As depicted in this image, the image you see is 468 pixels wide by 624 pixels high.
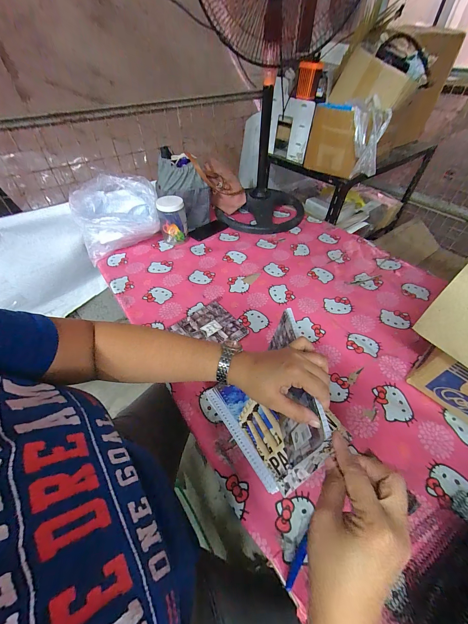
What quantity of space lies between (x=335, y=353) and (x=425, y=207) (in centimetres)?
146.6

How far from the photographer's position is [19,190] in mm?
779

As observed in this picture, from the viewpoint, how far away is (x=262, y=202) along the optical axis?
1119 mm

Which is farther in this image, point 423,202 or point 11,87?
point 423,202

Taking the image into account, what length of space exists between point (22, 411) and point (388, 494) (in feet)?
1.081

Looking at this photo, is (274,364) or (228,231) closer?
(274,364)

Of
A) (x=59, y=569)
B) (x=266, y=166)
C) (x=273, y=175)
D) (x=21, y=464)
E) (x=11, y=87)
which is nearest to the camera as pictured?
(x=59, y=569)

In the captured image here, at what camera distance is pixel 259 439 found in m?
0.393

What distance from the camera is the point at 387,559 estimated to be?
181 millimetres

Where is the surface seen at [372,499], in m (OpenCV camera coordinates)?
(0.117, 0.157, 0.205)

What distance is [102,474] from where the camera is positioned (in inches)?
8.82

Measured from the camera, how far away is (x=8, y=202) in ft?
2.519

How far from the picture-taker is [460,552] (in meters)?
0.364

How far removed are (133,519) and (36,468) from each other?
0.091m

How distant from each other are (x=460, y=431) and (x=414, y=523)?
0.214m

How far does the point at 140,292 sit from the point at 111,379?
457 millimetres

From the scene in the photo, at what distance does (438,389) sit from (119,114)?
1169 mm

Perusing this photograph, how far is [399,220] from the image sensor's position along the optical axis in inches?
63.47

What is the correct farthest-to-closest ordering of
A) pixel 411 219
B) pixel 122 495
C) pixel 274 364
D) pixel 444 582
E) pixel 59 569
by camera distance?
pixel 411 219 → pixel 444 582 → pixel 274 364 → pixel 122 495 → pixel 59 569

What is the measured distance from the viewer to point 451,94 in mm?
1223

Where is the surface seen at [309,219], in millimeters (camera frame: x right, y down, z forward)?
(341, -414, 1096)

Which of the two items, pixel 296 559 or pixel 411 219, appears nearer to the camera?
pixel 296 559

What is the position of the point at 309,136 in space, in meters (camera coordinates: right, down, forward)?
(0.312, -0.723, 1.007)
